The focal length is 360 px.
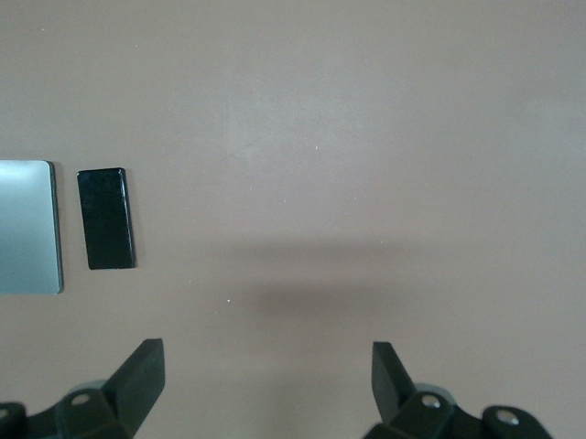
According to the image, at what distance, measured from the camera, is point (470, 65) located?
52.1 cm

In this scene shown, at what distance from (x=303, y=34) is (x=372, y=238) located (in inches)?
12.72

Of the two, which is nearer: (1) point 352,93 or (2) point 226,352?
(1) point 352,93

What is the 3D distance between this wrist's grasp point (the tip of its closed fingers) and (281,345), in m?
0.438

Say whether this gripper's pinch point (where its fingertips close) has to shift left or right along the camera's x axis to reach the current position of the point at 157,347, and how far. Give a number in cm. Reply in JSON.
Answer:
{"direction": "left", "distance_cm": 4.5}

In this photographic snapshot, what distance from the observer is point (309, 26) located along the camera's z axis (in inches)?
20.39

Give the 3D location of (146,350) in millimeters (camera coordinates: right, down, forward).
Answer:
(-58, 50, 136)

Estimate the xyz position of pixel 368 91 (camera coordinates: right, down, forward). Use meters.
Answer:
(0.109, -0.194, 0.528)

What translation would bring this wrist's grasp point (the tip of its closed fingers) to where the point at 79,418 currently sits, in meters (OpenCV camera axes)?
(-0.050, -0.004, -0.066)

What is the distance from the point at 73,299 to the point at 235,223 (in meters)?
0.297

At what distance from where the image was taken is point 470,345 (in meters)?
0.573

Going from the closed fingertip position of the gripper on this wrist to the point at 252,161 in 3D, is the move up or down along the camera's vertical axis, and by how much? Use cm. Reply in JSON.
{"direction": "up", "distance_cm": 15.1}

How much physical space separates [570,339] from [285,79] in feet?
2.021

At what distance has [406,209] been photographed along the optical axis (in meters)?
0.548

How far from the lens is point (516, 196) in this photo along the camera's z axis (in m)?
0.543

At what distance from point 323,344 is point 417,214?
10.13 inches

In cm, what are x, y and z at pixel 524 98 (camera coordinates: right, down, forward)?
(34.3, -18.4, 52.6)

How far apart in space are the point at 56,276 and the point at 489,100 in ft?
2.382

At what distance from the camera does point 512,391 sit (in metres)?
0.581

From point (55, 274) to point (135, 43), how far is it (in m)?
0.382

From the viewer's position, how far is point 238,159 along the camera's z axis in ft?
1.780

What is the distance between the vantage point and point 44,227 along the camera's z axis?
55.2cm

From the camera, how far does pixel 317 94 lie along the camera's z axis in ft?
1.737

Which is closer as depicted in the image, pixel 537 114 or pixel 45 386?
pixel 537 114
